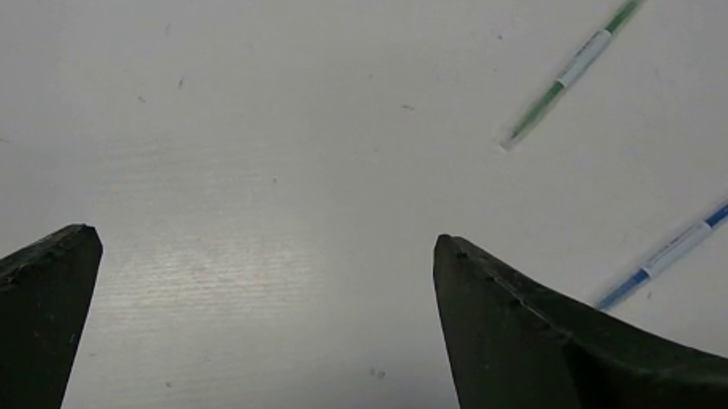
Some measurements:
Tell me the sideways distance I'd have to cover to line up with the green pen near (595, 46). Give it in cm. right 19.7 centimetres
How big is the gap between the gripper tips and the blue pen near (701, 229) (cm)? approximately 32.9 centimetres
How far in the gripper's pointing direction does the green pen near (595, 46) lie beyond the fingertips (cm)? approximately 22.7 centimetres
